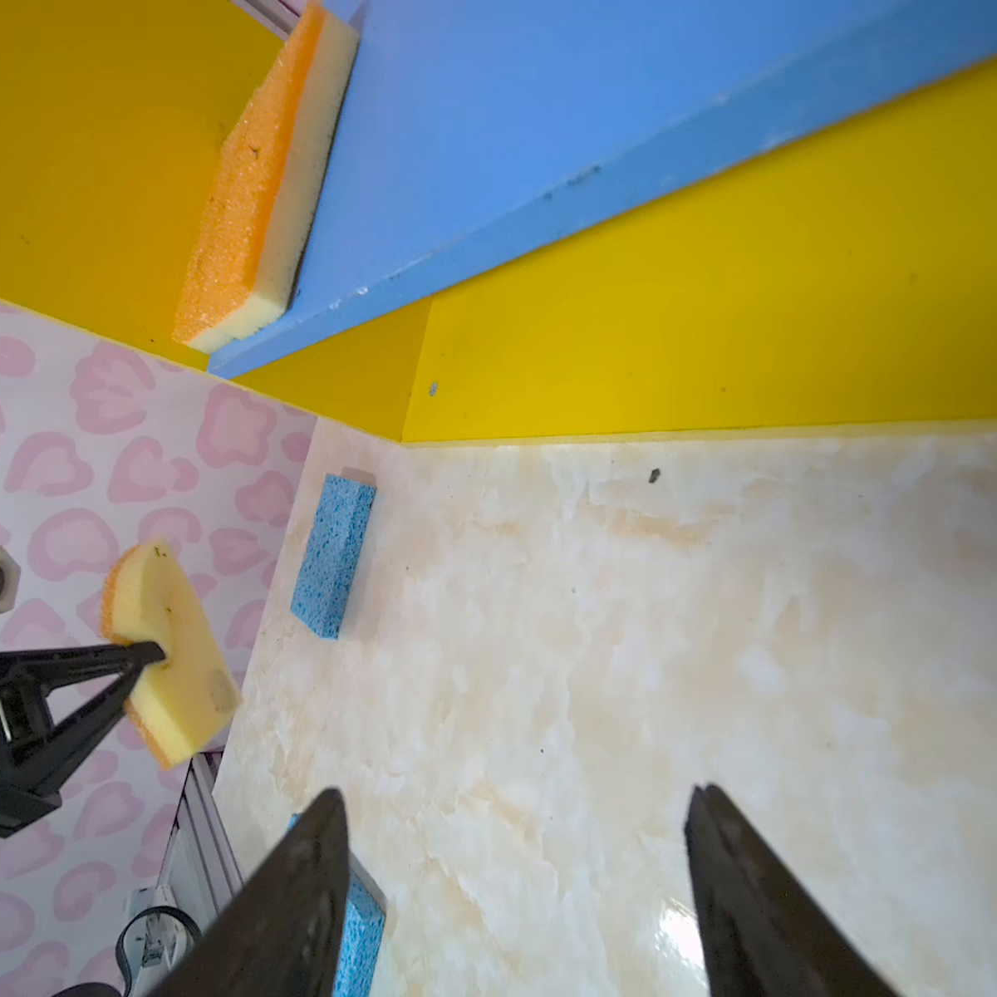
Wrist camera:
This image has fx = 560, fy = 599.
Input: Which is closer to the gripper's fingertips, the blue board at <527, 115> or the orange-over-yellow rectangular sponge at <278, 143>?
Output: the blue board
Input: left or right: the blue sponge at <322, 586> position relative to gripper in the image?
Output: left
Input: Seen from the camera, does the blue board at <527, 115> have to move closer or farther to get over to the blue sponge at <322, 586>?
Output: farther
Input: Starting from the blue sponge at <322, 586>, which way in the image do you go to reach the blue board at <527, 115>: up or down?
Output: up
